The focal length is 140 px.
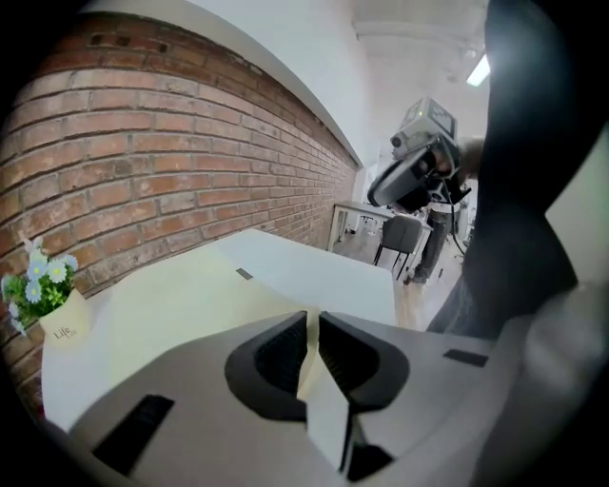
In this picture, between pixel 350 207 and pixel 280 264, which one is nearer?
pixel 280 264

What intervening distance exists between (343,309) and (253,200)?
1.893ft

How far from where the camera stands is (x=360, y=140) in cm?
163.4

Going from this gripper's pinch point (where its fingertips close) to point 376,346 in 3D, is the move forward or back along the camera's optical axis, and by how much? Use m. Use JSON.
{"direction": "back", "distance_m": 0.052}

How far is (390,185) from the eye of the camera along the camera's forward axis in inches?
6.41

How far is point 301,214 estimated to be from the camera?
3.522ft

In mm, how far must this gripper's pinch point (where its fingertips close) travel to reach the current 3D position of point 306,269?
292

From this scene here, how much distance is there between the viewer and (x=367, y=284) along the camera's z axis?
0.358m

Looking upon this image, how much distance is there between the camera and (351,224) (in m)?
3.006

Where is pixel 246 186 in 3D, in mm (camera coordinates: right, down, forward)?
(-257, -239, 564)

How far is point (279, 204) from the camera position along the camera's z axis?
801mm

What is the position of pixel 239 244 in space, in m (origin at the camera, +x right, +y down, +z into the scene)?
(-0.246, 0.007, 0.492)

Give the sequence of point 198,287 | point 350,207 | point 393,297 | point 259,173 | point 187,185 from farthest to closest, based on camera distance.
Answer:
point 350,207, point 259,173, point 187,185, point 393,297, point 198,287

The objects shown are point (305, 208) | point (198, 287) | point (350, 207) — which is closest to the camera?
point (198, 287)

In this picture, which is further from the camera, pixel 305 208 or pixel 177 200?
pixel 305 208

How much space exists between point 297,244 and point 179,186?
17.16 inches

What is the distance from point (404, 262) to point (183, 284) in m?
2.042

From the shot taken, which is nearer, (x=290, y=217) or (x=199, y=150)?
(x=199, y=150)

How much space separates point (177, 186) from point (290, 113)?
69.0 centimetres

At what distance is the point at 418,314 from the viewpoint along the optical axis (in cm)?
111.9

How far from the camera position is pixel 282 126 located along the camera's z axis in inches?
24.27

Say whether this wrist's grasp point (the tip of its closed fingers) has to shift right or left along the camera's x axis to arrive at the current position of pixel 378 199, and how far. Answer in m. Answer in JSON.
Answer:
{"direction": "right", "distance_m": 0.085}

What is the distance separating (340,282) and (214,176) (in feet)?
1.734

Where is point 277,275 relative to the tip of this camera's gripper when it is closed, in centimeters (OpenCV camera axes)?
(-8.6, 3.2, 25.7)

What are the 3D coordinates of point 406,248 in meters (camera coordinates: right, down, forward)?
(1.093, 0.064, 1.398)

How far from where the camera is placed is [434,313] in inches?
43.54

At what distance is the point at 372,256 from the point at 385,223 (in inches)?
33.68
